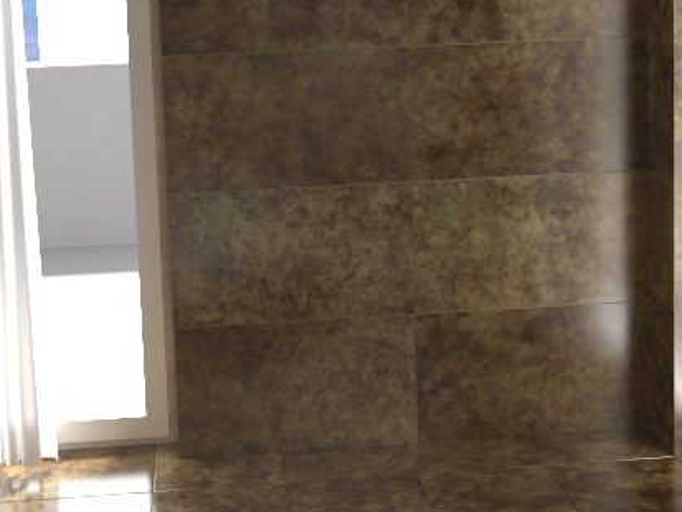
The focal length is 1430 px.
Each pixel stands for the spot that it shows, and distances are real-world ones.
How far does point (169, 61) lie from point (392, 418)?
1.12 m

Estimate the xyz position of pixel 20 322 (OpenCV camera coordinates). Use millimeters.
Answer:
(-815, 165, 3663)

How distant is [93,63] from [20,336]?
105 inches

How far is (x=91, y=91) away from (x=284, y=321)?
2.68 meters

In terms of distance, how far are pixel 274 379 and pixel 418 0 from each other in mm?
1064

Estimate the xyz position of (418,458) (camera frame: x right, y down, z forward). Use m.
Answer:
(0.20, 0.52, 3.82)

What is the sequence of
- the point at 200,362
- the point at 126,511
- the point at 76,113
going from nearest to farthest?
the point at 126,511
the point at 200,362
the point at 76,113

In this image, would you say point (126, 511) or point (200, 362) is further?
point (200, 362)

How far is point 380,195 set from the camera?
3.74 metres

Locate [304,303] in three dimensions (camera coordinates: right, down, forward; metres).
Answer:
(-0.10, 0.12, 3.79)

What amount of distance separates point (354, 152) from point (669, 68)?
828 mm

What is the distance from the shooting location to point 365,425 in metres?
3.89

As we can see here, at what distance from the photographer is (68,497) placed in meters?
3.64

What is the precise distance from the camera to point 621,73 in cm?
374

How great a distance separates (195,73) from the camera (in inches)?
142

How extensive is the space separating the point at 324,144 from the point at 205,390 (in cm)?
72

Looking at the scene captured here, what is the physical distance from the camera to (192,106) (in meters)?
3.63

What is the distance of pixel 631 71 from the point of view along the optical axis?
3.74 metres

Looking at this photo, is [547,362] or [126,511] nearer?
[126,511]

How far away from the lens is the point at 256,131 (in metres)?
3.67

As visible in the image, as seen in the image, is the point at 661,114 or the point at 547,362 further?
the point at 547,362

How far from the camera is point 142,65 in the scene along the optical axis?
3.69 metres

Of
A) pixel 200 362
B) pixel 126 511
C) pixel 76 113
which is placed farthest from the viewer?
pixel 76 113
